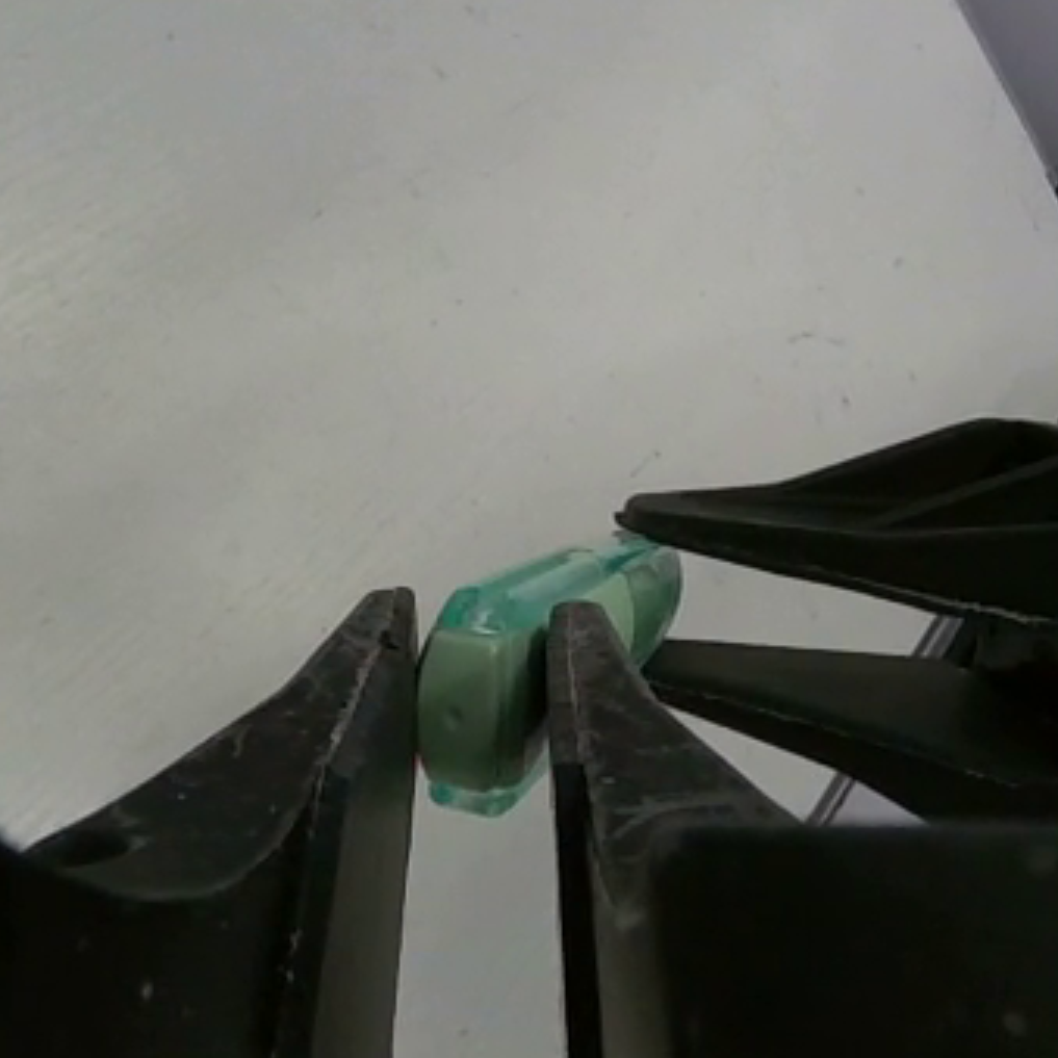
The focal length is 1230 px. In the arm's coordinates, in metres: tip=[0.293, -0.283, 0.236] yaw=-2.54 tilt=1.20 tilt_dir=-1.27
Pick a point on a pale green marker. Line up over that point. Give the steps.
Pale green marker: pixel (482, 697)
Going straight down, the gripper lands at: (488, 627)
Gap right in the picture ≈ -0.006 m
Gap up in the picture ≈ -0.008 m
Picture right, in the arm's axes = (cos(yaw), sin(yaw)) = (cos(-2.54), sin(-2.54)) = (-0.824, -0.566)
Picture up, in the arm's axes = (-sin(yaw), cos(yaw)) = (0.566, -0.824)
Move = gap right × picture right + gap up × picture up = -0.006 × (-0.824, -0.566) + (-0.008) × (0.566, -0.824) = (0.000, 0.010) m
Target = tip + move = (0.293, -0.283) + (0.000, 0.010) = (0.293, -0.273) m
Distance to move = √(0.000² + 0.010²) = 0.010 m
Lined up before moving (within 0.02 m)? 0.010 < 0.02, so yes
